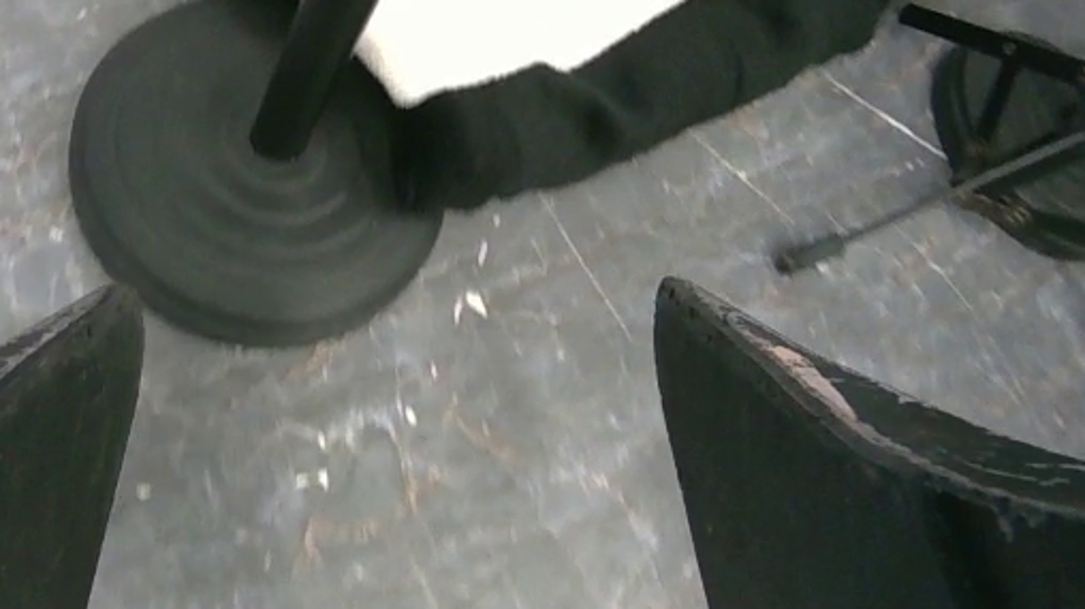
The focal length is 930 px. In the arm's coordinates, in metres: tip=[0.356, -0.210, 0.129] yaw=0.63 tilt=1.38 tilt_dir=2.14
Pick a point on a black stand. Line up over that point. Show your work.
Black stand: at (244, 221)
Where the gripper would land: (259, 456)
Offset right in the picture: about -0.013 m
Offset up in the picture: about 0.057 m
Picture right, in the arm's axes = (cos(yaw), sin(yaw)) = (cos(0.63), sin(0.63)) = (0.808, 0.589)
Picture up, in the arm's axes = (-sin(yaw), cos(yaw)) = (-0.589, 0.808)
Move = offset right * picture right + offset up * picture up = -0.013 * (0.808, 0.589) + 0.057 * (-0.589, 0.808) = (-0.044, 0.038) m
Target = tip + move = (0.356, -0.210) + (-0.044, 0.038) = (0.312, -0.172) m
Distance to move = sqrt((-0.044)^2 + 0.038^2) = 0.058 m
Lined up to begin with (within 0.02 m)? 0.058 >= 0.02, so no
